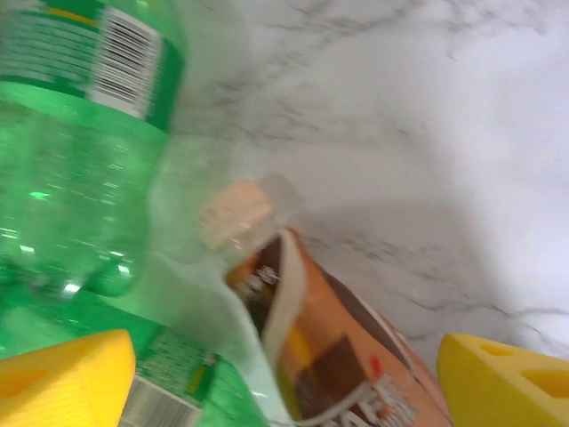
**Question:** Point [348, 412] nearer to the lens than point [568, 326]? Answer yes or no.
**Answer:** Yes.

**Question:** Looking at this photo, what's the depth of point [20, 98] in inches?
**Answer:** 4.3

**Question:** At what distance from the camera does point [181, 386] appear in inches?
**Answer:** 5.1

**Question:** Checking: how far is point [418, 325] from my camera right now in inches?
**Answer:** 6.9

**Question:** What's the range from the camera to point [199, 132] in inches?
**Answer:** 6.6

**Question:** Check: point [313, 395] nearer than 2in to camera? Answer yes or no.
**Answer:** No.

